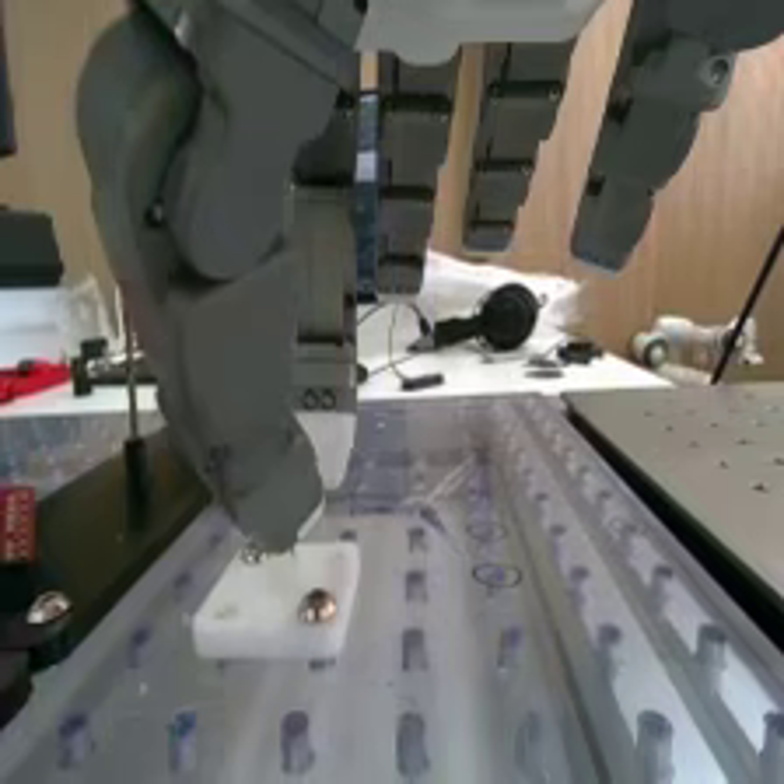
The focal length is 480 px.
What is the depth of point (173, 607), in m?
0.141
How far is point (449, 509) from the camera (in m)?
0.191
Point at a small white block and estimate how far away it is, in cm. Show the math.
Position in the image: (250, 610)
Opposite edges: (203, 604), (350, 599)
Apparent size = sqrt((350 - 203)^2 + (604 - 599)^2) = 147 px
Actual size: about 4.0 cm
Depth = focal length * actual size / apparent size = 480 * 4.0 / 147 = 13.1 cm
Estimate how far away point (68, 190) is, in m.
2.619
